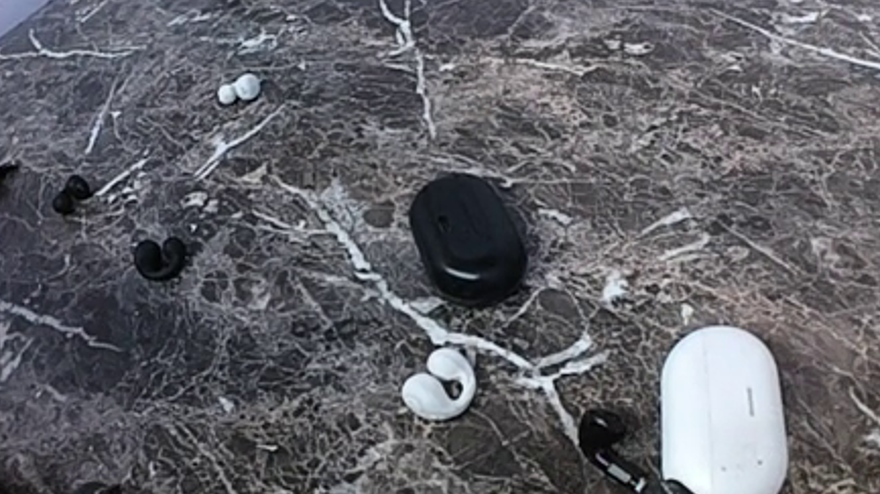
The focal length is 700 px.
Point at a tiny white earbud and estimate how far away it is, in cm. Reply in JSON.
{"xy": [425, 395], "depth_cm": 23.2}
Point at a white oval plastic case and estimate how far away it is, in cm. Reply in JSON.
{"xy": [724, 411], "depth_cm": 18.4}
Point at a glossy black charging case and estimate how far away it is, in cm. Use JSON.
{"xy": [462, 222], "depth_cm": 27.2}
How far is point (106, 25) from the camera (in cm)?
60.8
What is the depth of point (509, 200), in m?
0.307
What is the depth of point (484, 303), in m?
0.263
